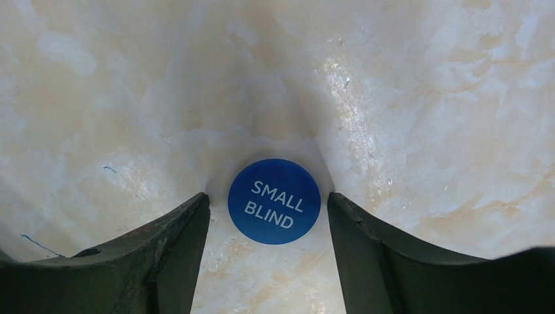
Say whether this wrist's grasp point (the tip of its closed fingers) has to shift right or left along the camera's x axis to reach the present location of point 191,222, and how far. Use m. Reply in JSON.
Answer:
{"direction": "left", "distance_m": 0.031}

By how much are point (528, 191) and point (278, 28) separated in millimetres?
158

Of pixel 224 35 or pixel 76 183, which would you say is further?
pixel 76 183

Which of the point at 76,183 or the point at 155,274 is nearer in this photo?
the point at 155,274

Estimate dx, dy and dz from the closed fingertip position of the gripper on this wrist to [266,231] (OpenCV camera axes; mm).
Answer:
(-2, 19, 5)

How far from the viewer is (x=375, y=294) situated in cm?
8.3

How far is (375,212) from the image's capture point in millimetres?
156

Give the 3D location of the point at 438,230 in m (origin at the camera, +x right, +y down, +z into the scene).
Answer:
(0.091, 0.041, 0.159)

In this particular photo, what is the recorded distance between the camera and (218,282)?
0.169 metres

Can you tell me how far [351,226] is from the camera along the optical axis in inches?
4.17

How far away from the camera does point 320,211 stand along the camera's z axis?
0.155 metres

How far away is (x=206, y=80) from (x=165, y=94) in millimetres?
21

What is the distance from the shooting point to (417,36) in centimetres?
12.9

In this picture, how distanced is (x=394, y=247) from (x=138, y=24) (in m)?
0.136

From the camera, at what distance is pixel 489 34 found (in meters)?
0.129

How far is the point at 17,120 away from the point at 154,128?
67 millimetres

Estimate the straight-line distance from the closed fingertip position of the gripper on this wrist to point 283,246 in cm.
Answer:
3.3

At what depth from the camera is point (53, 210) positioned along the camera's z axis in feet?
0.502

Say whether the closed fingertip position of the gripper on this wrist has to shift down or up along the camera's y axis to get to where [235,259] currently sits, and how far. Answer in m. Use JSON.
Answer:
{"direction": "down", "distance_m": 0.038}

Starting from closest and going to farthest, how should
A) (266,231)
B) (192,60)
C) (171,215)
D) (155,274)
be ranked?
(155,274) → (171,215) → (192,60) → (266,231)

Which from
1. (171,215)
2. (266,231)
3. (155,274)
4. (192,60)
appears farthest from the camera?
(266,231)

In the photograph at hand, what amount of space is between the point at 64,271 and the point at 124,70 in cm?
11.1

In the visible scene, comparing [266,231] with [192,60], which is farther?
[266,231]

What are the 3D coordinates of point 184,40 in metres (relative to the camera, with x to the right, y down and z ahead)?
(-0.043, -0.054, 0.128)

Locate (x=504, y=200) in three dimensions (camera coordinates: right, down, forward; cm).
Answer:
(12.5, 2.3, 15.4)

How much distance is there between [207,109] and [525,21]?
152 mm

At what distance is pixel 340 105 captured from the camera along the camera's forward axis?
0.138 m
